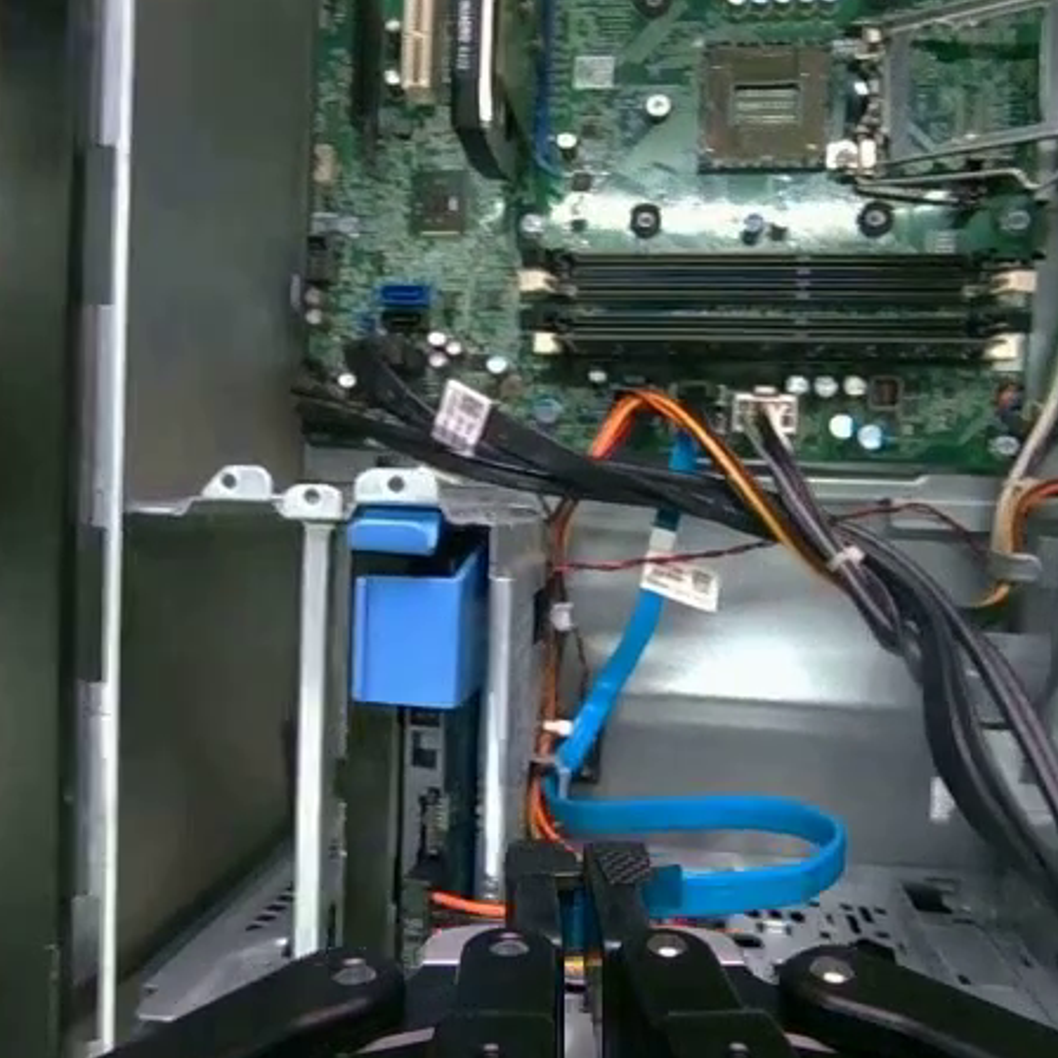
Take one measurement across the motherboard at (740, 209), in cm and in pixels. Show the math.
Actual span ≈ 24.7 cm
Endpoints: (315, 209), (1045, 209)
Apparent span = 1045 - 315 = 730 px
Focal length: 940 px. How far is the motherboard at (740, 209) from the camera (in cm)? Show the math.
Distance from the camera = focal length × actual span / apparent span = 940 × 24.7 / 730 = 31.8 cm
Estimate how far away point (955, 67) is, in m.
0.303
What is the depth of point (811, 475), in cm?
31.7
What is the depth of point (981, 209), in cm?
30.3
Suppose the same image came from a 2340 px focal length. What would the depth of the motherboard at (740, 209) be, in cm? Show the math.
Distance from the camera = focal length × actual span / apparent span = 2340 × 24.7 / 730 = 79.2 cm
